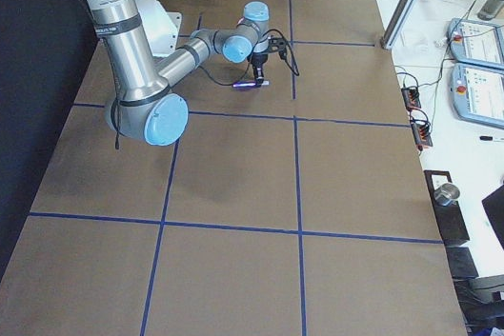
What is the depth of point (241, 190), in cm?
108.0
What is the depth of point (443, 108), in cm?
139.7
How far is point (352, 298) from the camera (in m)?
0.909
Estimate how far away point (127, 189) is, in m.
1.083
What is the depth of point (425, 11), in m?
1.748
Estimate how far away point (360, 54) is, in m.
1.424
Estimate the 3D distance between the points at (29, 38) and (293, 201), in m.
0.969
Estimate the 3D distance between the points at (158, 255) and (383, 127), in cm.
84.7
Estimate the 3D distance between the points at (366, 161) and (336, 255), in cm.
33.3
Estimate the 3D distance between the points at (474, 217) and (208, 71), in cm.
103.4
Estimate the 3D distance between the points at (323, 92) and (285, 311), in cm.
75.3
